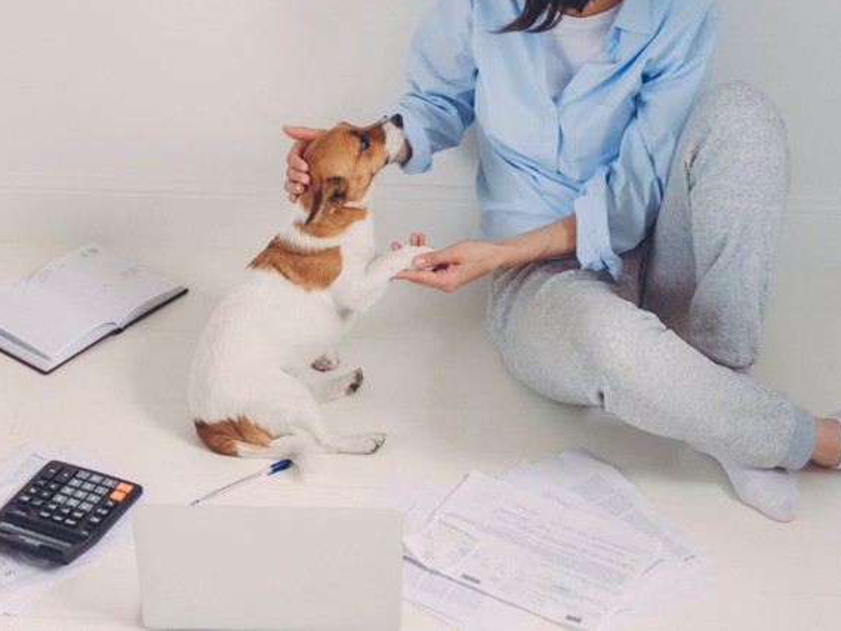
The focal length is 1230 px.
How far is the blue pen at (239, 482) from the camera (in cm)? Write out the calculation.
Edge pixels: (190, 502), (293, 462)
Real size across the line of sight ~ 16.7 cm
Size in pixels = sqrt((293 - 190)**2 + (502 - 462)**2) = 110 px
Distance = focal length * real size / size in pixels = 1230 * 16.7 / 110 = 186.7 cm
